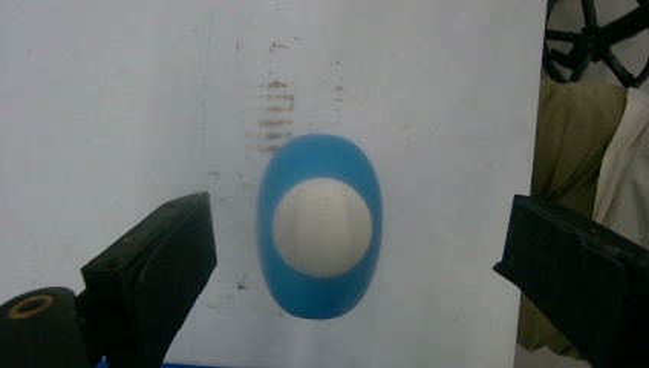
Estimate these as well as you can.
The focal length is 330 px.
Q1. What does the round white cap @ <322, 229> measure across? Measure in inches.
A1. 1.3 in

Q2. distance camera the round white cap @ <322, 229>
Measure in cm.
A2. 10.1 cm

